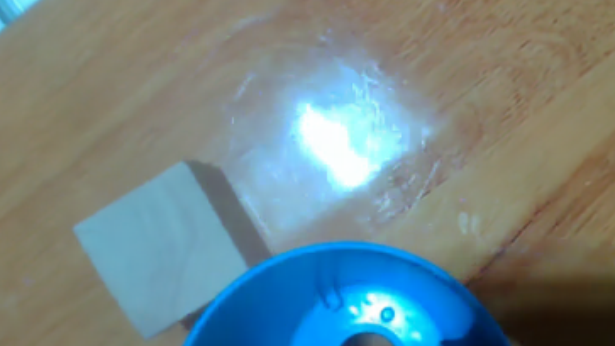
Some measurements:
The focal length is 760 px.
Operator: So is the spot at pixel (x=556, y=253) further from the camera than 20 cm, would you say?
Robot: Yes
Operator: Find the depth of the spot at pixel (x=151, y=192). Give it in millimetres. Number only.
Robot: 276
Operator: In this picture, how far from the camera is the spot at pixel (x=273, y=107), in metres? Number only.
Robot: 0.326
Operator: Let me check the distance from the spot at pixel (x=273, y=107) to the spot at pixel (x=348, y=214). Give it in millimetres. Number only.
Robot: 55
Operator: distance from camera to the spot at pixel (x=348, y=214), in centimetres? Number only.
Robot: 32.1
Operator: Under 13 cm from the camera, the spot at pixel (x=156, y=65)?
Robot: No
